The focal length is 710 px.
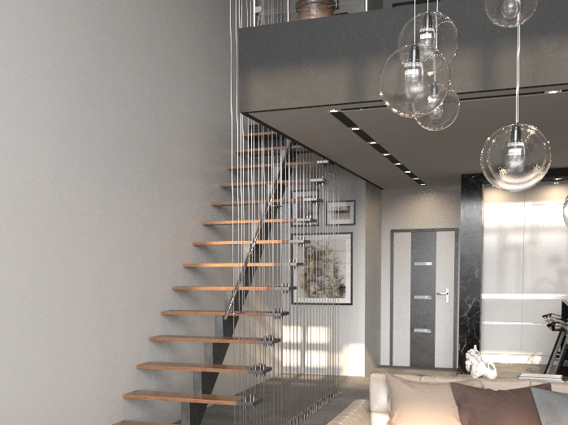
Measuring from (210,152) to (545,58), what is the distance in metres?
3.90

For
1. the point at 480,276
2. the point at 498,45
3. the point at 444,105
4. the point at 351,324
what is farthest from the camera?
the point at 351,324

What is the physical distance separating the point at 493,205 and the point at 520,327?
160 cm

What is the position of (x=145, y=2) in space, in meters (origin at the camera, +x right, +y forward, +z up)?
(-1.23, 6.59, 1.83)

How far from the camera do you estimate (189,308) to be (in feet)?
23.4

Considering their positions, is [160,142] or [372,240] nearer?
[160,142]

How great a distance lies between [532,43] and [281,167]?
248 centimetres

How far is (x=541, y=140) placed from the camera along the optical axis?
101 inches

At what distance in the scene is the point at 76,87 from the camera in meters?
5.47

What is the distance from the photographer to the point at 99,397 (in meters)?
5.48

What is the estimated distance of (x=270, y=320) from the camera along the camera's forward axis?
31.2ft

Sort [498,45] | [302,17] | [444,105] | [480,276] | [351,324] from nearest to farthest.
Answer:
[444,105], [498,45], [302,17], [480,276], [351,324]

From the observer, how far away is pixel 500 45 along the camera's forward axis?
4.86 metres

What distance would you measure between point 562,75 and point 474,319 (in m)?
4.84

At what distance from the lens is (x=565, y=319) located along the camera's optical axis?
7714mm

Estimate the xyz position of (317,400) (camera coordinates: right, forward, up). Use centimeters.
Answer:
(38, 784, -211)

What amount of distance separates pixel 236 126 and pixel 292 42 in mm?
3310

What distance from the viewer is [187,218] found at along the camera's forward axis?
283 inches

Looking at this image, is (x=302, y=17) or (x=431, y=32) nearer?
(x=431, y=32)

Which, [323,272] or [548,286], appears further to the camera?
[323,272]

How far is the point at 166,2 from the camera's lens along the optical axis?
22.9 ft

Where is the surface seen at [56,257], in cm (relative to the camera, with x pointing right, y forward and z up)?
(-164, 508, -32)

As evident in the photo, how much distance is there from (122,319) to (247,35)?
2469mm
